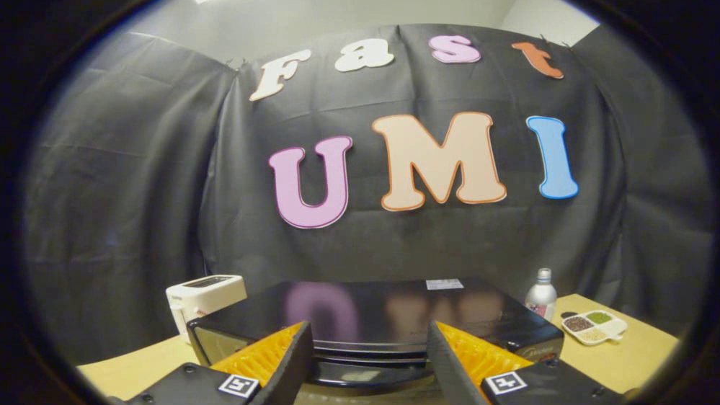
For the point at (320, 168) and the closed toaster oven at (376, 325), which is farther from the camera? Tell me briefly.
the point at (320, 168)
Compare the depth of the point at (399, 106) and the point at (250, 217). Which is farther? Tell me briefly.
The point at (250, 217) is more distant.
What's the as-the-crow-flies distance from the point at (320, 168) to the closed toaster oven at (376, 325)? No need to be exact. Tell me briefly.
About 23 in, straight-line.
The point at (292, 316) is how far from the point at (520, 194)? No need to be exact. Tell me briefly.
It's about 25 in.
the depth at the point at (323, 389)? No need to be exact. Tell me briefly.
Roughly 4 in from the viewpoint.
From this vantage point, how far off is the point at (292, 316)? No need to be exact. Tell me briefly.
It's about 8 in away.
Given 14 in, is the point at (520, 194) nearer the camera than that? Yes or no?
No
